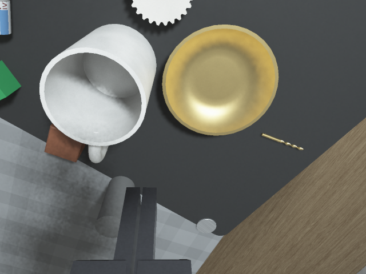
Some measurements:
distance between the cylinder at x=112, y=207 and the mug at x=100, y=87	11.9 centimetres
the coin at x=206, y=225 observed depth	37.0 centimetres
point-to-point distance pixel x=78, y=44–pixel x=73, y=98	6.0 centimetres
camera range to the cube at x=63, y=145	27.4 centimetres
